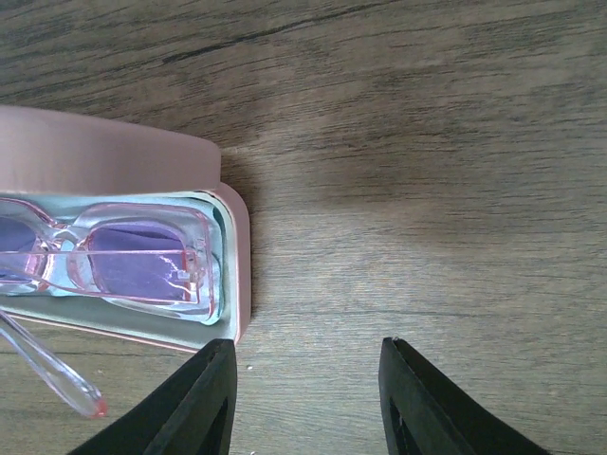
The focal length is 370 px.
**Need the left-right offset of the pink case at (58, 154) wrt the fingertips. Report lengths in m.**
left 0.043

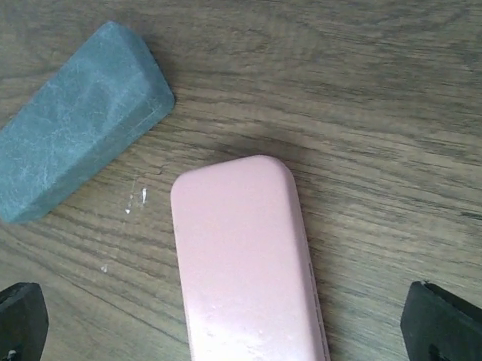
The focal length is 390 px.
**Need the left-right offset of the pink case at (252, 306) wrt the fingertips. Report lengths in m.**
right 0.015

